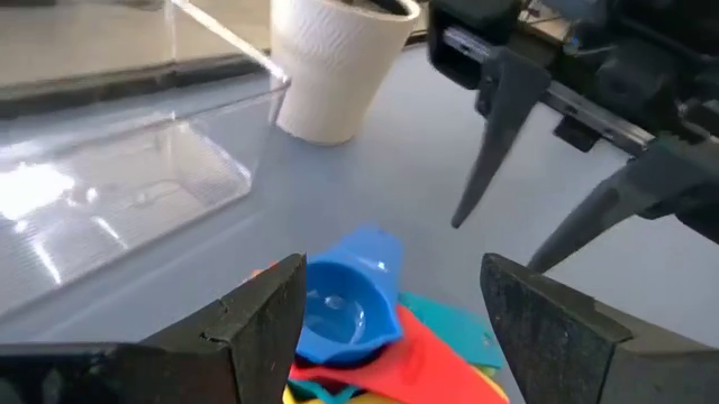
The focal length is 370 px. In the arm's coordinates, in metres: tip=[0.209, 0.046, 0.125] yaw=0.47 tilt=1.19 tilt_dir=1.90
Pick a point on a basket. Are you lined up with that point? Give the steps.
Basket: at (125, 181)
Spot straight below the gripper: (347, 344)
Gap right in the picture ≈ -0.149 m
Gap up in the picture ≈ 0.134 m
Picture right, in the arm's axes = (cos(yaw), sin(yaw)) = (cos(0.47), sin(0.47)) = (0.892, 0.453)
Picture up, in the arm's axes = (-sin(yaw), cos(yaw)) = (-0.453, 0.892)
Move = gap right × picture right + gap up × picture up = -0.149 × (0.892, 0.453) + 0.134 × (-0.453, 0.892) = (-0.194, 0.052) m
Target = tip + move = (0.209, 0.046) + (-0.194, 0.052) = (0.015, 0.098) m
Distance to move = √((-0.194)² + 0.052²) = 0.201 m
Lined up (within 0.02 m)? 0.201 ≥ 0.02, so no
